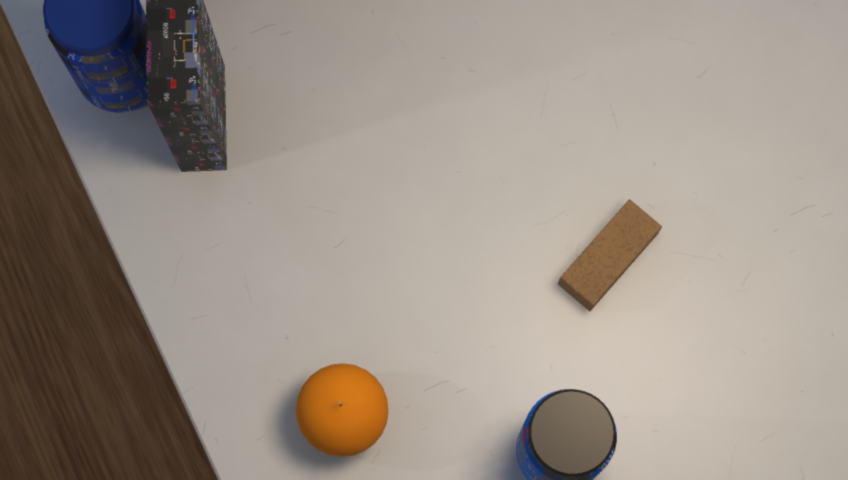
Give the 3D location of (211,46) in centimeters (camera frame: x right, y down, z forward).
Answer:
(-15.6, -14.2, 138.2)

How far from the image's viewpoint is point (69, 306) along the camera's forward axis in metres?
2.10

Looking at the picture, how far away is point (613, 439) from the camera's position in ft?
4.27

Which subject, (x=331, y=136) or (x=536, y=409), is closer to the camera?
(x=536, y=409)

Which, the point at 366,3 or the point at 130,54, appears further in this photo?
the point at 366,3

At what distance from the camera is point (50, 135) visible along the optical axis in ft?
7.05

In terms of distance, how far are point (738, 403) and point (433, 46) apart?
366 mm

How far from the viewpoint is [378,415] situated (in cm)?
137.6

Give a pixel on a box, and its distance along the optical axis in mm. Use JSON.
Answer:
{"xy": [186, 83], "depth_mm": 1284}

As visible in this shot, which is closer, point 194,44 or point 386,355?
point 194,44

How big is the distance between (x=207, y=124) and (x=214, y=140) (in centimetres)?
4.3

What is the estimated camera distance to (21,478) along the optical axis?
2064 millimetres

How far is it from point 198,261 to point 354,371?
163 mm

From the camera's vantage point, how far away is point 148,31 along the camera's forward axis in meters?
1.29

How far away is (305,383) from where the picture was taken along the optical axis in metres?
1.39

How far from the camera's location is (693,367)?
143.7 centimetres

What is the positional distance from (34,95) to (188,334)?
801mm

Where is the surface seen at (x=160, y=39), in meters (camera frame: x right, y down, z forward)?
(-0.181, -0.137, 1.291)
